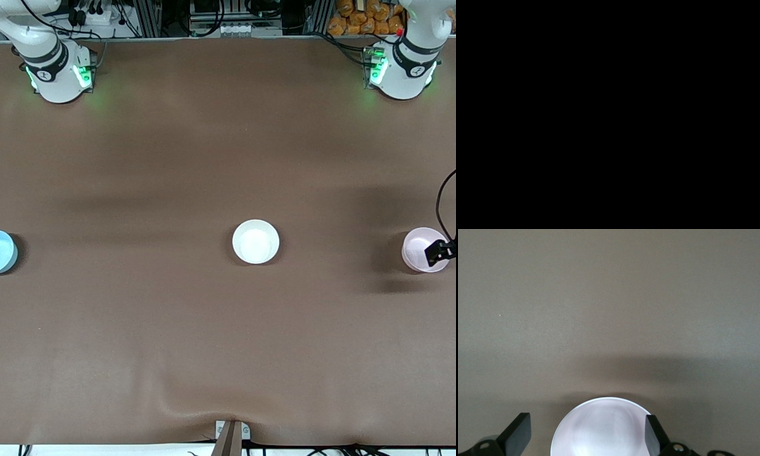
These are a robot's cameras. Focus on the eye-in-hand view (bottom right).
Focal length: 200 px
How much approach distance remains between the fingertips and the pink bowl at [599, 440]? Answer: 2.7 in.
